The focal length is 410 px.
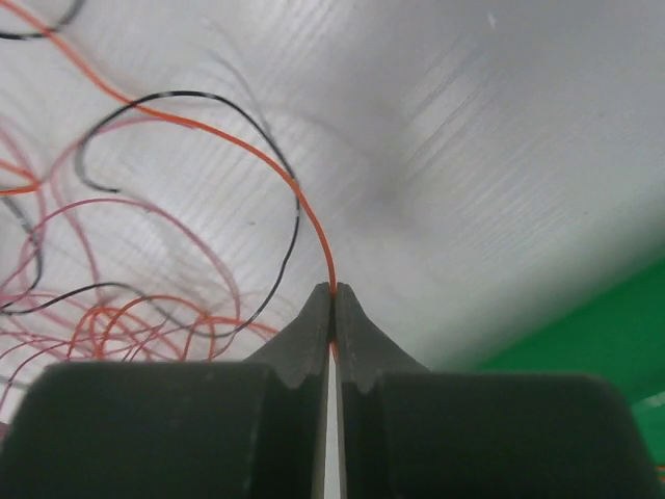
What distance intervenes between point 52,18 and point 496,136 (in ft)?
0.569

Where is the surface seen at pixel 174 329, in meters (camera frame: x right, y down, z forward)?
(-0.095, 0.047, 0.233)

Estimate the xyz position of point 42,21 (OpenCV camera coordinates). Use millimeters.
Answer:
(-109, -82, 148)

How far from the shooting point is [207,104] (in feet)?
0.533

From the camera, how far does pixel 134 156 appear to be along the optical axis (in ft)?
0.576

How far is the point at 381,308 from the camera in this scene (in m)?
0.219

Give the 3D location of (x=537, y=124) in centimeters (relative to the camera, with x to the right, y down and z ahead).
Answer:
(7.9, -4.9, 16.3)

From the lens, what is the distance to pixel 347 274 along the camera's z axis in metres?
0.207

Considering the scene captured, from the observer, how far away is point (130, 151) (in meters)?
0.174

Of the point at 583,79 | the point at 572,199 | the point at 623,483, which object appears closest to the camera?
the point at 623,483

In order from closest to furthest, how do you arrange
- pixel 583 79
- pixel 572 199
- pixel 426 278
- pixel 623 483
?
pixel 623 483 < pixel 583 79 < pixel 572 199 < pixel 426 278

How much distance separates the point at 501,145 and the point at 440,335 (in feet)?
0.356

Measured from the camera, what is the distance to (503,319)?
0.214 meters

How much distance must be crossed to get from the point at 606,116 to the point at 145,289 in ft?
0.748

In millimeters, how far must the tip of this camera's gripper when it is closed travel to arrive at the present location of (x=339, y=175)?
57

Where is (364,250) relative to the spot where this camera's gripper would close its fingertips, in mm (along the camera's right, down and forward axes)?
(14, -17, 49)

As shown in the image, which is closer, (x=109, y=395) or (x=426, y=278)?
(x=109, y=395)

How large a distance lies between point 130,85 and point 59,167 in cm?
5.5

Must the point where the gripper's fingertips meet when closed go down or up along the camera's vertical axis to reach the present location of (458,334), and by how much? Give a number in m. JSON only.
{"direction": "down", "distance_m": 0.030}

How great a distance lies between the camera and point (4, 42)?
0.499ft

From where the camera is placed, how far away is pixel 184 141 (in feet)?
0.562

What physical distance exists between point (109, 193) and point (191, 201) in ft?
0.125

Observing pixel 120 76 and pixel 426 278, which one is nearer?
pixel 120 76

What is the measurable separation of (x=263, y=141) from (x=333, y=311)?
0.085 metres

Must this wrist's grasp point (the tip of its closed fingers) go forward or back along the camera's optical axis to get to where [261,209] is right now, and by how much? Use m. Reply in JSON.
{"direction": "forward", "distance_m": 0.039}

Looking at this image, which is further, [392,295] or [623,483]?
[392,295]

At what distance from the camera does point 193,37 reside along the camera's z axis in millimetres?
150
